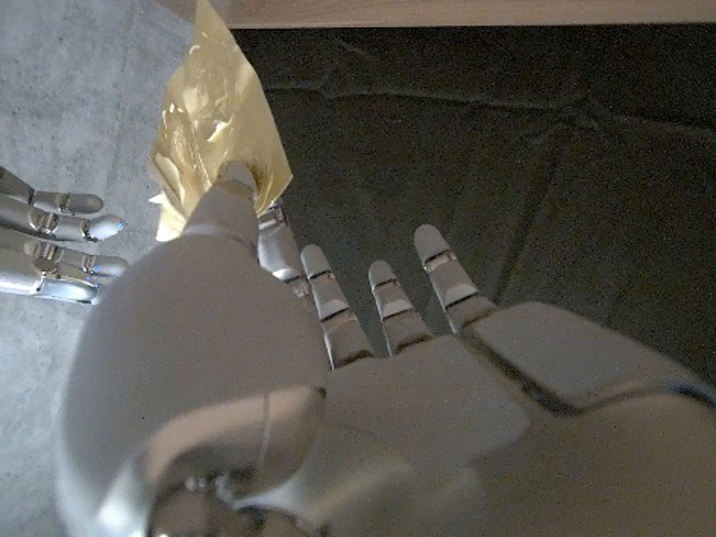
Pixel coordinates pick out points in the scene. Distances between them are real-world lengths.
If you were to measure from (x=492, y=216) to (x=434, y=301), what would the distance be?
0.134 metres

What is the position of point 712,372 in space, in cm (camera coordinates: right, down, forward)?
(34.5, 9.6, 38.7)

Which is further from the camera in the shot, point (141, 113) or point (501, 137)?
point (141, 113)

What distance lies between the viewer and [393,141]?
57.5cm

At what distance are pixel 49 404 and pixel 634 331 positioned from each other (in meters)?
1.240

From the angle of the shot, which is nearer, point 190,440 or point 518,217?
point 190,440

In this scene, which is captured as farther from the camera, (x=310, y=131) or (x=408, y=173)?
(x=310, y=131)

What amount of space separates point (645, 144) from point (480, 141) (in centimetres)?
17.1

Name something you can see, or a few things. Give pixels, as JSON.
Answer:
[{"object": "foil", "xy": [213, 125]}]

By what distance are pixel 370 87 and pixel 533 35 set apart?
23.7cm

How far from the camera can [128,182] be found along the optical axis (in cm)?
79.5

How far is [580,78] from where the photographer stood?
458 mm

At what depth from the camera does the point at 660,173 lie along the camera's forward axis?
418mm

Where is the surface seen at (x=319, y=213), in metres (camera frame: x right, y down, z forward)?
(-0.079, -0.098, 0.653)

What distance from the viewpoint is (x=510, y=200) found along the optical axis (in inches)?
19.04

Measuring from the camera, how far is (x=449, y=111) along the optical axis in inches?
20.92

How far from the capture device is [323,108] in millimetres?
657

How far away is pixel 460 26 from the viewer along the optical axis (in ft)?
1.737
